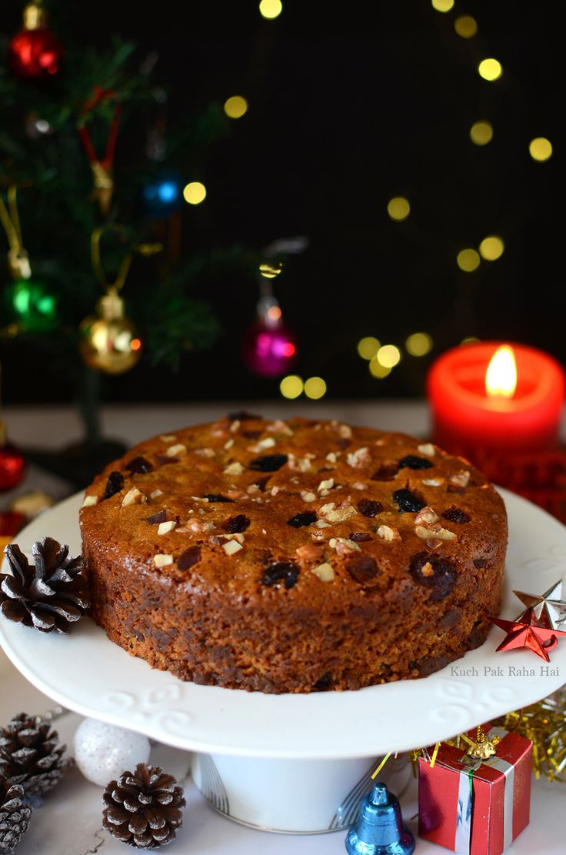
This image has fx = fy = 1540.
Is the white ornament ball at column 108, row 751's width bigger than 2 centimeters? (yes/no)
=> Yes
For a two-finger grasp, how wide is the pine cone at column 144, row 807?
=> Roughly 3.4 centimeters
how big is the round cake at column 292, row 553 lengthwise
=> Roughly 18.0 centimeters
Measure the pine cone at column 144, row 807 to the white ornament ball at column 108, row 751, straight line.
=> Roughly 3.7 centimeters
